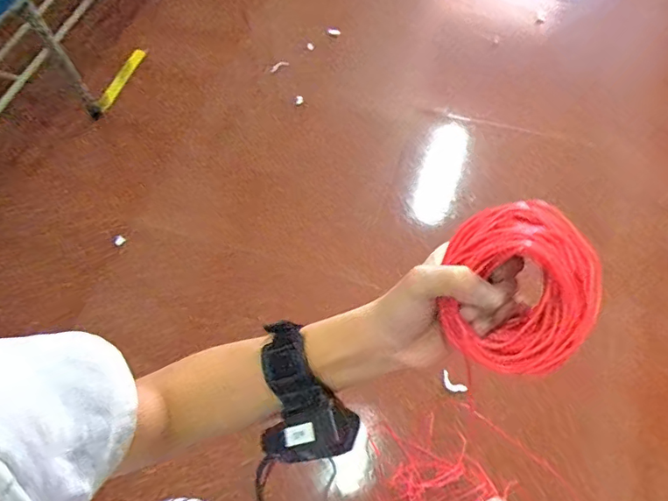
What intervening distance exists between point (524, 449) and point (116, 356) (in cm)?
94.6

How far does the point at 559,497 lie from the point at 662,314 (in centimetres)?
65.7

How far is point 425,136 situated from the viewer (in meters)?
1.649

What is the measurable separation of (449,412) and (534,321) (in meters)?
0.821

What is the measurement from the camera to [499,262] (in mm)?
298

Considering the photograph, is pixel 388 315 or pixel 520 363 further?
pixel 388 315

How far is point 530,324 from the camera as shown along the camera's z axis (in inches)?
11.80

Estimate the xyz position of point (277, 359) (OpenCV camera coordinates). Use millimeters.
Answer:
(-42, 81, 382)

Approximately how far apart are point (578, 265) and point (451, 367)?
0.920 metres

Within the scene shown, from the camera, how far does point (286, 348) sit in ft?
1.248

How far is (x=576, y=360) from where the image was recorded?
1.312m

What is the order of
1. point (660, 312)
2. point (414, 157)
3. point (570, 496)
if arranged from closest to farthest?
point (570, 496) < point (660, 312) < point (414, 157)

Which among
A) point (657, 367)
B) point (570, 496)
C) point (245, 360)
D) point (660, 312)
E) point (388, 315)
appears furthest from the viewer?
point (660, 312)

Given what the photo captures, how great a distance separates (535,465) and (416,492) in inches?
9.90

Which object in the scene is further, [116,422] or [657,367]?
[657,367]

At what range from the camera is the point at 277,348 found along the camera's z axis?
1.261 ft

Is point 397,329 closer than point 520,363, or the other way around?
point 520,363

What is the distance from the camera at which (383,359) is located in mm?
352

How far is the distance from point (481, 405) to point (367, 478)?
0.298 metres

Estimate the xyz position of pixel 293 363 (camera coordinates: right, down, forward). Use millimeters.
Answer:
(-30, 83, 378)

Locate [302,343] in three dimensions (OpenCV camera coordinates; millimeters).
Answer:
(-23, 68, 377)

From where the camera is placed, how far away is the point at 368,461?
1036mm

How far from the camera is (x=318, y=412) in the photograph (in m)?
0.362
